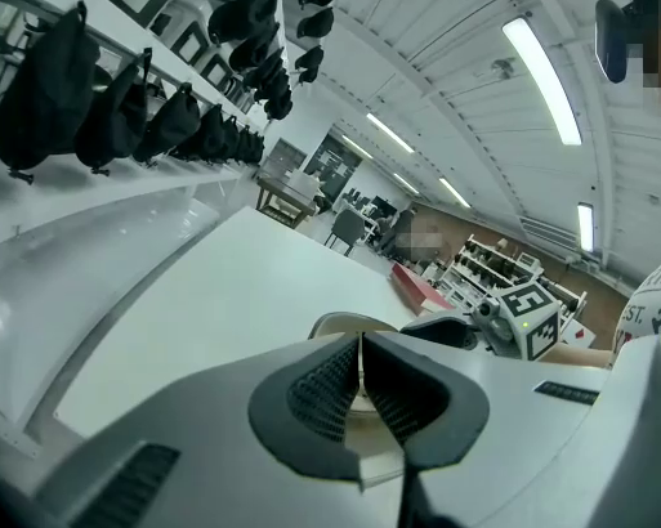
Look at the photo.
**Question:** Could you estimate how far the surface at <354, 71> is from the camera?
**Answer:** 2344 mm

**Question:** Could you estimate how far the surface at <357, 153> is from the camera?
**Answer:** 4053 mm

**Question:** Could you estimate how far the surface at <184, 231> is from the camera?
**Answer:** 1247 mm

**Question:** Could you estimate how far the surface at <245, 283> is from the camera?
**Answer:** 293 mm

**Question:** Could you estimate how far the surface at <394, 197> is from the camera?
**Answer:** 4616 mm

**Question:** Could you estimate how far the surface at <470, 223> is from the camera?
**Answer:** 4046 mm

